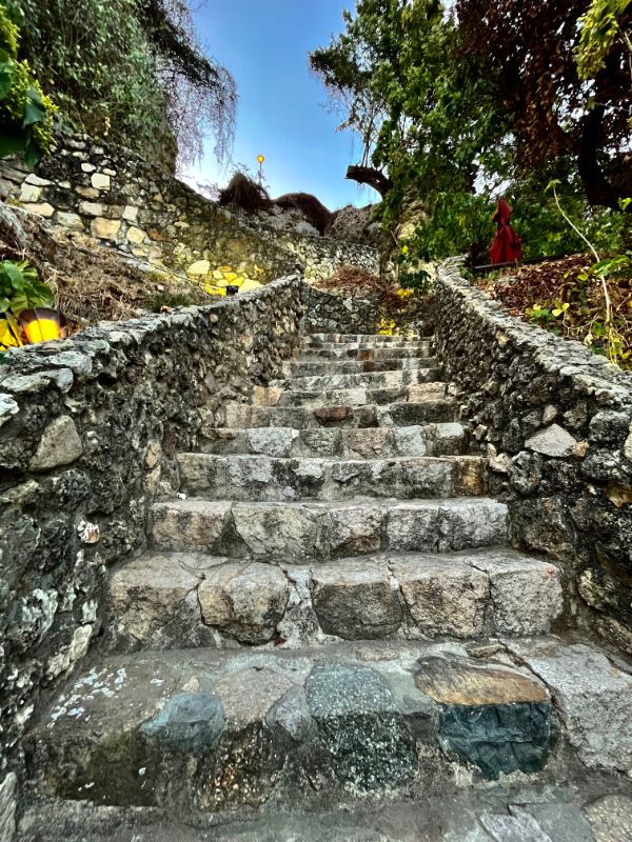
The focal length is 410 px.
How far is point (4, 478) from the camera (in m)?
0.99
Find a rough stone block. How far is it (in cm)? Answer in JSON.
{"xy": [490, 715], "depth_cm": 100.5}
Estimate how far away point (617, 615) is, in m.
1.14
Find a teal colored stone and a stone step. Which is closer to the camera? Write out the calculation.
Teal colored stone: at (188, 723), depth ≈ 98.6 cm
Stone step: at (331, 598), depth ≈ 119.9 cm
Compare the depths: 98.6 < 119.9
Closer: teal colored stone
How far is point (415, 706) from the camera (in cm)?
101.0
